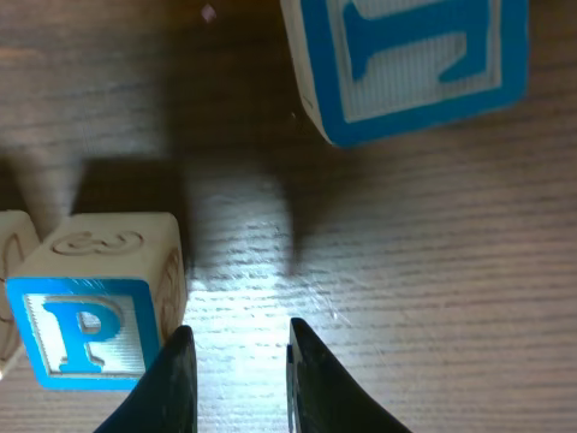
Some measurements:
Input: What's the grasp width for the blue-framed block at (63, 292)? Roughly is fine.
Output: approximately 3 centimeters
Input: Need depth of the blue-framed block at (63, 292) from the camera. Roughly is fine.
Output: approximately 8 centimeters
